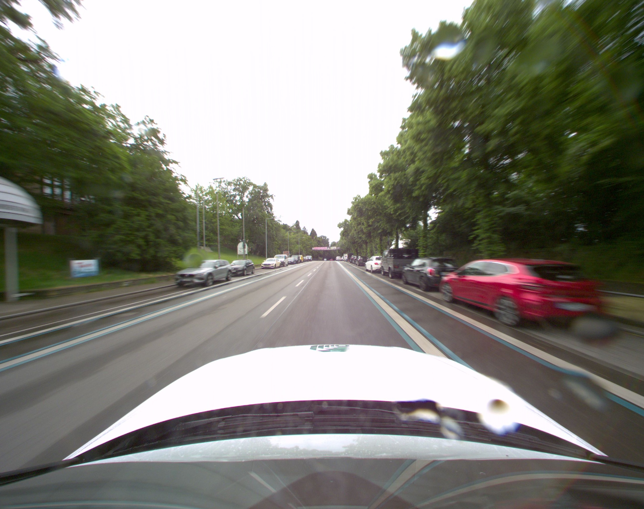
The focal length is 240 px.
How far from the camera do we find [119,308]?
26.8ft

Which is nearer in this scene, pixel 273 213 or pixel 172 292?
pixel 172 292

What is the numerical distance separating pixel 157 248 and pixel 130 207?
3032mm

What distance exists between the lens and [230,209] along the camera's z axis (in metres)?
50.3

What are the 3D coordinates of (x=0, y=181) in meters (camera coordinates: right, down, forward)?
(-10.53, -2.28, 7.77)

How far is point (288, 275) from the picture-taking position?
18983 millimetres

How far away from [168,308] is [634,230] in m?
19.0

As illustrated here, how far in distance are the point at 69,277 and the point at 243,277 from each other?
365 inches

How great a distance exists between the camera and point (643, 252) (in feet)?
31.8

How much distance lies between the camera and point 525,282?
15.8ft

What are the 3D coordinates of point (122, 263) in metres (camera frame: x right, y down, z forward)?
(-15.48, 0.74, 18.23)

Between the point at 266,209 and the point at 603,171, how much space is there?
54871 mm

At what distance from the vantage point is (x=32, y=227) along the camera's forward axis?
9196 mm

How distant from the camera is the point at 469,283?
6.54m

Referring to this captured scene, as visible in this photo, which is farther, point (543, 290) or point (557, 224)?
point (557, 224)

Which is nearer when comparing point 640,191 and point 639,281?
point 639,281

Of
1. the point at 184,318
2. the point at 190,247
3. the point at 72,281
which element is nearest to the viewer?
the point at 184,318

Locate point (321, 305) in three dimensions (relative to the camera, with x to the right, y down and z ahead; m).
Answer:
(-0.16, 1.54, 7.19)

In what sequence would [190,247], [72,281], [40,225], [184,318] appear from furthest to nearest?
[190,247] → [72,281] → [40,225] → [184,318]

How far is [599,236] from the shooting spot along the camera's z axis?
13082 mm

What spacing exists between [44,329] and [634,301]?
14.3 meters

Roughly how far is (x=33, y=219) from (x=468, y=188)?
1679cm

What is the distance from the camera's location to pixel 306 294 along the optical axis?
9.26 metres
